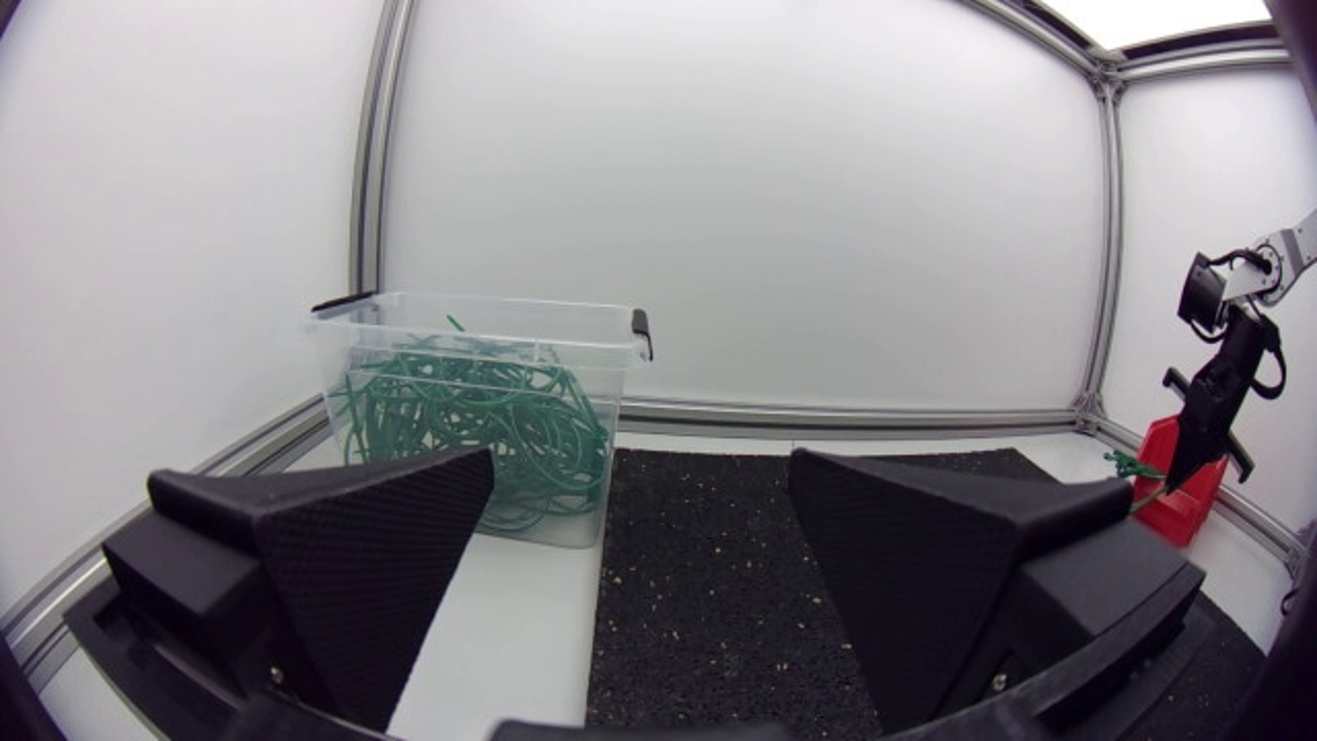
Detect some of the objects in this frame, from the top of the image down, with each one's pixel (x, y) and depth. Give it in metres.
clear plastic bin: [536, 383]; 0.305 m
green cable: [548, 443]; 0.322 m
black speckled mat: [715, 608]; 0.275 m

